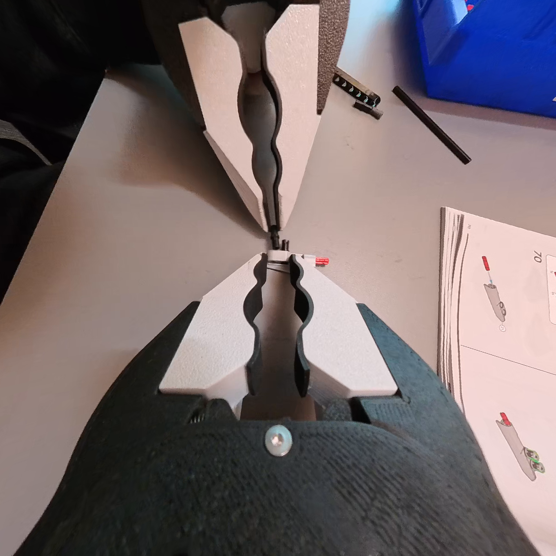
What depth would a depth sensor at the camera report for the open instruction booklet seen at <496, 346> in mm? I'd say 153 millimeters.
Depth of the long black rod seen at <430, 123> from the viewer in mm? Around 205 millimeters.
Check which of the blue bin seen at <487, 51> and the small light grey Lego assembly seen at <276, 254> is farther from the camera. The blue bin is the more distant one.
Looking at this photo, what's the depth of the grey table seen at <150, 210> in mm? I'd estimate 159 millimeters.
